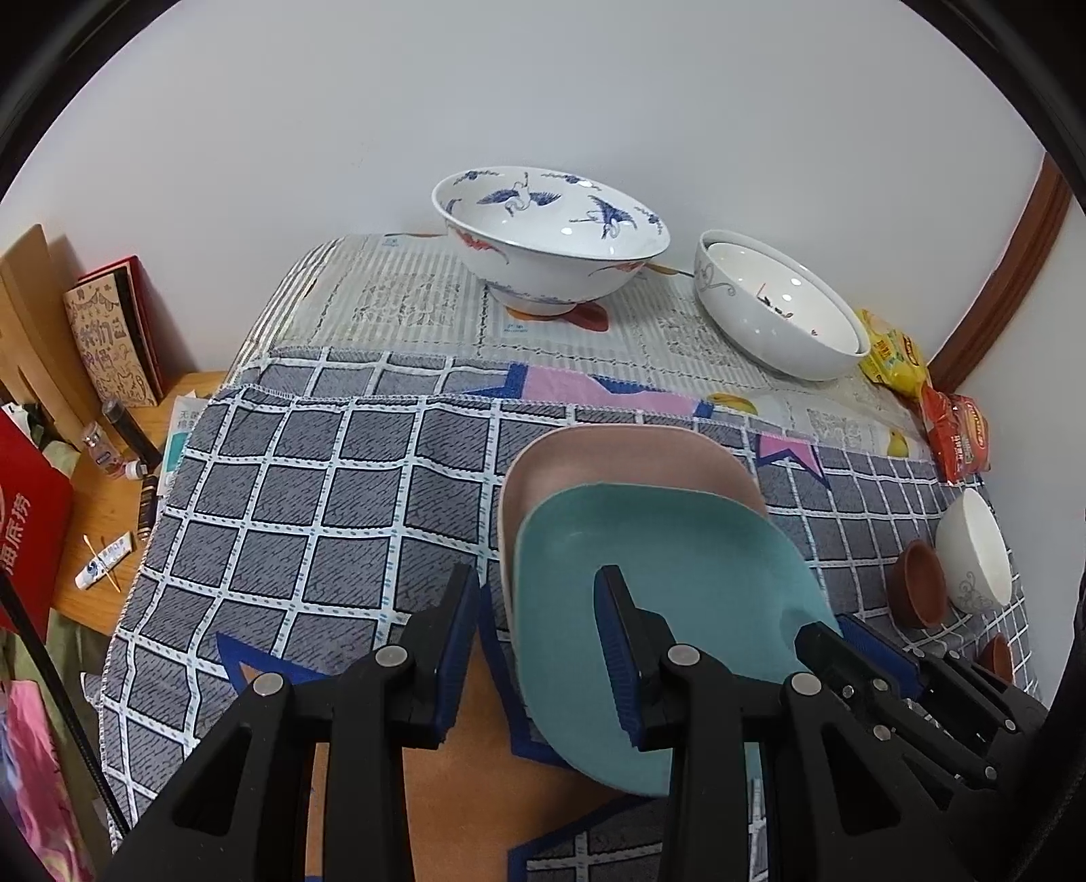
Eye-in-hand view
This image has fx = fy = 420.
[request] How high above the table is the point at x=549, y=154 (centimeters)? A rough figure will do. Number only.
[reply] 10
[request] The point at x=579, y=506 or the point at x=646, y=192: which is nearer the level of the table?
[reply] point at x=579, y=506
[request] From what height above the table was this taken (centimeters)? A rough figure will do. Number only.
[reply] 18
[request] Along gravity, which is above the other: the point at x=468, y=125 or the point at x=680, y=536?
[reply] point at x=468, y=125
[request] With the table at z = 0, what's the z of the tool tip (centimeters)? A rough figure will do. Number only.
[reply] 5
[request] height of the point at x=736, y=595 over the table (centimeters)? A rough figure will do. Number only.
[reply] 2
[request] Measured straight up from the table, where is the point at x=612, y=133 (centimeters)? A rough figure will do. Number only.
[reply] 14
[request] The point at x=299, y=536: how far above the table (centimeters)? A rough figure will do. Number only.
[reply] 0
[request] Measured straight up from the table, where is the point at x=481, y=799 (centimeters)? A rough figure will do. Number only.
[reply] 0
